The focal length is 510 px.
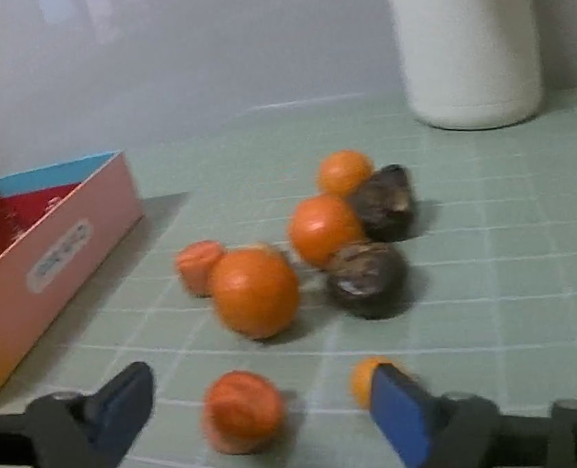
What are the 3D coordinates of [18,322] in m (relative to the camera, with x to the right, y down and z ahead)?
(-0.157, 0.051, 0.266)

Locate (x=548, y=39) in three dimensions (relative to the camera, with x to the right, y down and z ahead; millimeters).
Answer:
(276, -207, 465)

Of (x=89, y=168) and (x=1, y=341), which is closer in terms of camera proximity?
(x=1, y=341)

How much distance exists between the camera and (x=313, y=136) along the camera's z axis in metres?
0.50

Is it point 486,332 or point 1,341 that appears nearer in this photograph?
point 486,332

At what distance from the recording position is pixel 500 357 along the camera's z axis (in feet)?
0.63

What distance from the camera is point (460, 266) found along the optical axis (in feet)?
0.84

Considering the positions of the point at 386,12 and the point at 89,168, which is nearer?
the point at 89,168

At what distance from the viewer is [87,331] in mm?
280

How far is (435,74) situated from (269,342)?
28.7 centimetres

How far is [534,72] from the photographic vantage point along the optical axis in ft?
1.31

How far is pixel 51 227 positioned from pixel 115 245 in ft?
0.25

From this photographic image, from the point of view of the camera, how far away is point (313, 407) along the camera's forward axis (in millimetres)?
195

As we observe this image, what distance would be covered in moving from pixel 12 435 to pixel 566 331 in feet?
0.67

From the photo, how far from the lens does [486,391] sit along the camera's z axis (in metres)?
0.18

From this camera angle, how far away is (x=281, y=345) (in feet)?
0.77

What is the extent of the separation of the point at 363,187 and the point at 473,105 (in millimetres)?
173

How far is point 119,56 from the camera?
2.028 ft

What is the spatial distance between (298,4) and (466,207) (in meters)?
0.34

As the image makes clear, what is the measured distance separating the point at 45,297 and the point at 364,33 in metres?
0.42

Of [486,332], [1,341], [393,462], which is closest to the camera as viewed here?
[393,462]

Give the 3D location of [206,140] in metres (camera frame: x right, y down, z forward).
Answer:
(-0.093, -0.107, 0.576)

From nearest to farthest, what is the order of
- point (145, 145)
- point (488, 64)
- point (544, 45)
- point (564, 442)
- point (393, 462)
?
point (564, 442), point (393, 462), point (488, 64), point (544, 45), point (145, 145)
